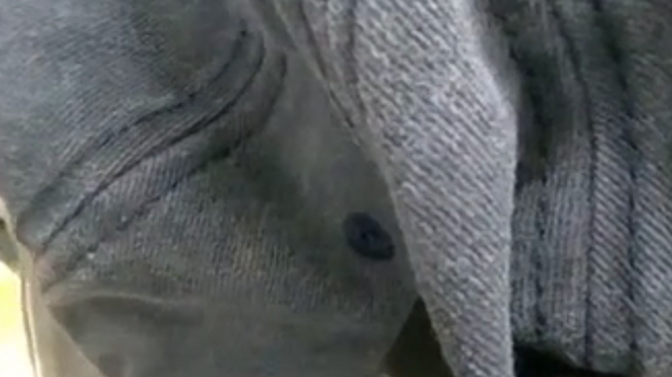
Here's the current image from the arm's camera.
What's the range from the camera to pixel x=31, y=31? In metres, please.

The depth is 0.121 m.

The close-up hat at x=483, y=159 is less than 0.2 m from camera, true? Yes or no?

yes

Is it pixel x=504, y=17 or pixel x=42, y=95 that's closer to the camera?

Pixel x=504, y=17 is the nearer one.

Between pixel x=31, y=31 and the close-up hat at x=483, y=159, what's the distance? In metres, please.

roughly 0.082 m

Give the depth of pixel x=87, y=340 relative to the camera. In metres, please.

The camera is 0.129 m from pixel x=87, y=340.

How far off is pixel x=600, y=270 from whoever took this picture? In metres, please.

Roughly 0.077 m from the viewpoint.

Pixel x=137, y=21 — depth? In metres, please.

Depth: 0.121 m.

